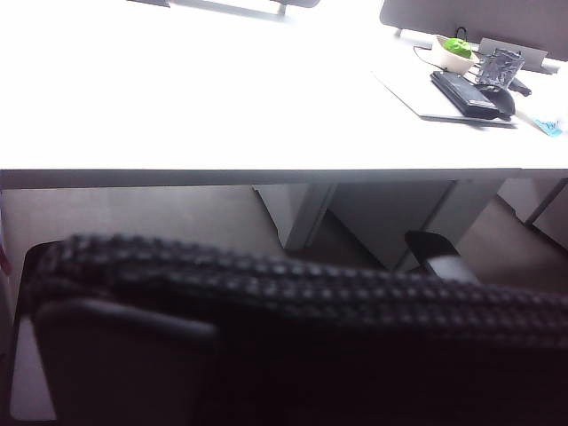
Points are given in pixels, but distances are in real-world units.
How far apart, point to point, are the spot at (x=524, y=237) and the spot at (x=29, y=161)?
Answer:
Roughly 237.3 cm.
The spot at (x=395, y=137) from the spot at (x=19, y=220), distance?
Answer:
Looks like 119.2 cm.
Camera-to-spot at (x=19, y=220) range?
Answer:
127.4 cm, roughly.
Camera distance of the spot at (x=524, y=237)?
Answer:
220.8 cm.
From the camera, how far is the spot at (x=117, y=103)?
Answer:
About 53.1 cm from the camera.
Which is farther out, the spot at (x=29, y=161) or the spot at (x=508, y=265)?
Answer:
The more distant is the spot at (x=508, y=265).
Looking at this photo, what's the depth of the spot at (x=118, y=104)?
Answer:
I'd estimate 52.9 cm.
Taking depth into account, what's the distance between the spot at (x=508, y=265) and the spot at (x=118, y=104)?
Answer:
Approximately 195.9 cm.
